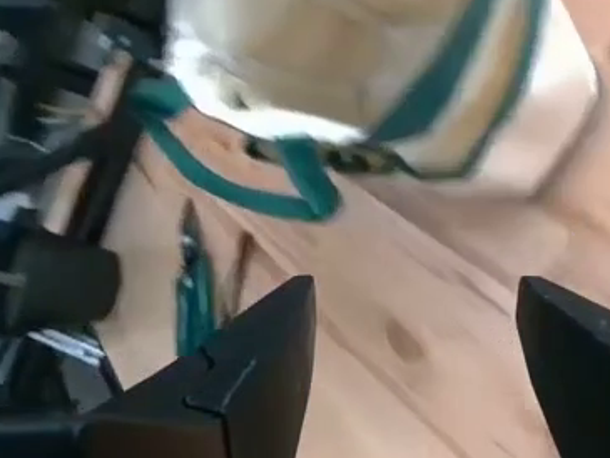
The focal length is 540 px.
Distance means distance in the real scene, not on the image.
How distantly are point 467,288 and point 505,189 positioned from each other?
0.071 metres

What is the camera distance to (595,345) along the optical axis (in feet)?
0.237

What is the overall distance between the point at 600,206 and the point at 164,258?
0.426 m

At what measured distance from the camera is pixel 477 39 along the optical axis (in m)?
0.171

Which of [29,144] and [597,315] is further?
[29,144]

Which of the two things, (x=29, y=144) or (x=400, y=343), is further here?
(x=29, y=144)

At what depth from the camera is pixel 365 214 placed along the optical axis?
368 mm

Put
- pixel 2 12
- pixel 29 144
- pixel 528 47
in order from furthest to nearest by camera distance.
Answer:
1. pixel 29 144
2. pixel 2 12
3. pixel 528 47

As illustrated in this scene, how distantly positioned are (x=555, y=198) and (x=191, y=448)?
0.858 feet

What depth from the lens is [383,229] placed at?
0.355 m

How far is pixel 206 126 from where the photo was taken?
546 mm

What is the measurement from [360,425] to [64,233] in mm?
520

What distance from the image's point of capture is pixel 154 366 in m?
0.548

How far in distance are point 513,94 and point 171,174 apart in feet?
1.479

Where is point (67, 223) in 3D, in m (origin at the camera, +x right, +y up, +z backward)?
(-0.296, 0.009, -0.724)

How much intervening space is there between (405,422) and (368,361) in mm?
44

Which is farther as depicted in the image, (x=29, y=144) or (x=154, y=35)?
(x=29, y=144)

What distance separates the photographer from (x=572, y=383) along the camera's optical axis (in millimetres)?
80

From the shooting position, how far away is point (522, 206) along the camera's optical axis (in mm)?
283

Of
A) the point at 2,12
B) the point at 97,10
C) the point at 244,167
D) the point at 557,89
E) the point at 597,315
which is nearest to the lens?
the point at 597,315

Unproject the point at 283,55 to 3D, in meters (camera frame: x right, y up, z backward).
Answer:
(-0.013, 0.110, -0.341)

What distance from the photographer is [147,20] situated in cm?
59.7

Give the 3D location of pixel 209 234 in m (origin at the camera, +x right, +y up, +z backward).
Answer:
(-0.084, -0.005, -0.509)
